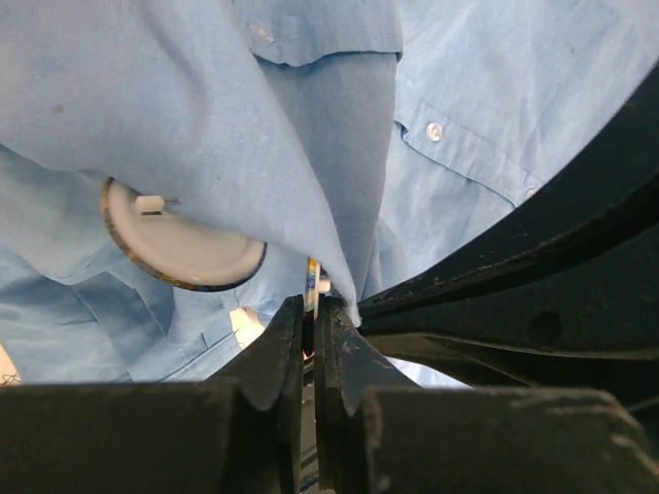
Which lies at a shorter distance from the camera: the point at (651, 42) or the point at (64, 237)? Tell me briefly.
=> The point at (64, 237) is nearer.
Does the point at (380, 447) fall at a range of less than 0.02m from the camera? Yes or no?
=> no
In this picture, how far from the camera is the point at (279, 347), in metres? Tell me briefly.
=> Somewhere near 0.095m.
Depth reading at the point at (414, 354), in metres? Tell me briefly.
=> 0.142m or so.
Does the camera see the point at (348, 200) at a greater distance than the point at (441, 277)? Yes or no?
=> yes
